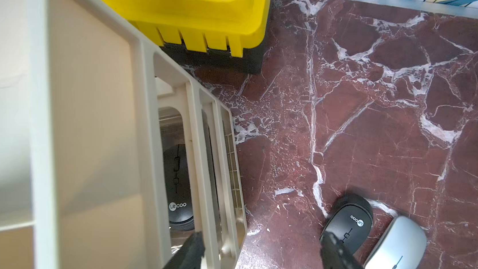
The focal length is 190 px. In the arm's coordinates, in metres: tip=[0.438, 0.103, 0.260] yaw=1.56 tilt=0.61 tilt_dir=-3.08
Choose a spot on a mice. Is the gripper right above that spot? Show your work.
Mice: pixel (396, 255)
Where the gripper would land: (269, 185)
Error right in the image ≈ 0.193 m
Error up in the image ≈ -0.093 m
Image right, in the arm's axes = (cos(yaw), sin(yaw)) = (cos(1.56), sin(1.56)) = (0.011, 1.000)
Image up, in the arm's axes = (-sin(yaw), cos(yaw)) = (-1.000, 0.011)
Move = error right × image right + error up × image up = 0.193 × (0.011, 1.000) + (-0.093) × (-1.000, 0.011) = (0.095, 0.192) m
Target = tip + move = (0.438, 0.103) + (0.095, 0.192) = (0.533, 0.295) m
Length of the move = √(0.095² + 0.192²) = 0.214 m
Lined up (within 0.02 m)? 0.214 ≥ 0.02, so no
